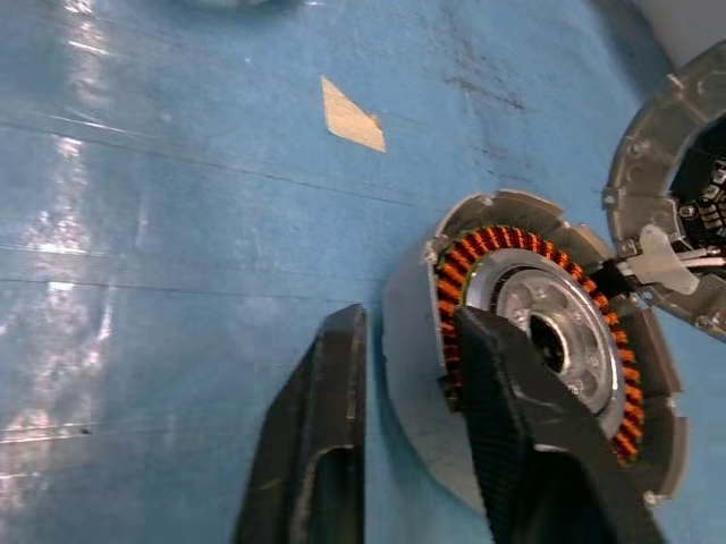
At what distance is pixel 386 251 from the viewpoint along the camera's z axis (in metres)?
0.153

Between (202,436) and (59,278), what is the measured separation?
0.157ft

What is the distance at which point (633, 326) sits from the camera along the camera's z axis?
14.7cm

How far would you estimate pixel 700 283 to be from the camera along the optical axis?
0.135 m

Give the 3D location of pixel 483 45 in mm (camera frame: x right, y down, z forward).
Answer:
(76, -139, 266)

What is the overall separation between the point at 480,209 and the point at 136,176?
9.7 centimetres

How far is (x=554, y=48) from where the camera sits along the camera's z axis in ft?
1.065

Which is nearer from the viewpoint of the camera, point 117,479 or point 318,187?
point 117,479

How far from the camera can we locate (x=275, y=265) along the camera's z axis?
0.128m

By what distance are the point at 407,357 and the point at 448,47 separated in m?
0.201

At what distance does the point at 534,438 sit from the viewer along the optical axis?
0.060 metres

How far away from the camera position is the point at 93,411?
92mm

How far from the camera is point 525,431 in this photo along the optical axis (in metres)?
0.062

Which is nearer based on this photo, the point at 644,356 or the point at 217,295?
the point at 217,295

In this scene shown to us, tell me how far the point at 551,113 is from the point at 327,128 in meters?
0.177

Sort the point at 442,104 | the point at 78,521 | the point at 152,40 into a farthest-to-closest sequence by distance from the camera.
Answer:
the point at 442,104
the point at 152,40
the point at 78,521

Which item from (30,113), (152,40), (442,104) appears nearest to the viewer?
(30,113)

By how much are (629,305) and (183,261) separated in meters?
0.140

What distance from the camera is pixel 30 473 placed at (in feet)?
0.273

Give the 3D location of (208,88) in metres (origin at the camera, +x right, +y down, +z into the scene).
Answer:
(-0.048, -0.061, 0.143)

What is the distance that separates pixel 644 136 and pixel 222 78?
134mm

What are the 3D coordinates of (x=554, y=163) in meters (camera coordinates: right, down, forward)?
(0.109, -0.062, 0.246)

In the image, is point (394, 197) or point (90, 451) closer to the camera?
point (90, 451)
